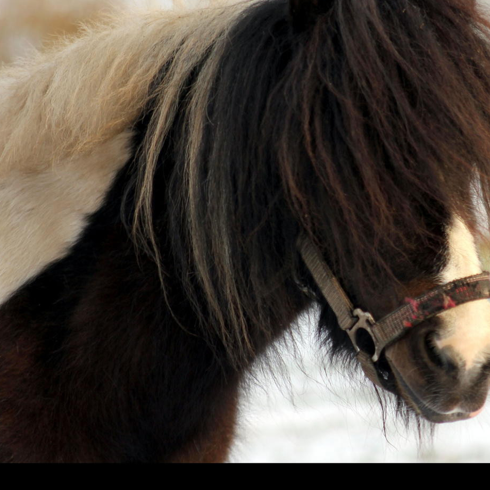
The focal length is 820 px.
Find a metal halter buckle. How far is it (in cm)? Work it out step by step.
Location: (366, 326)
Edges: (357, 308), (374, 361)
Span in the image = sqrt((374 - 357)^2 + (361 - 308)^2) = 56 px
True span ≈ 5.2 cm
Depth = focal length * true span / span in the image = 820 * 5.2 / 56 = 76.1 cm
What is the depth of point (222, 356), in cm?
83.2
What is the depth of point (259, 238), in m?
0.78
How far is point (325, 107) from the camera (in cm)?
76.8
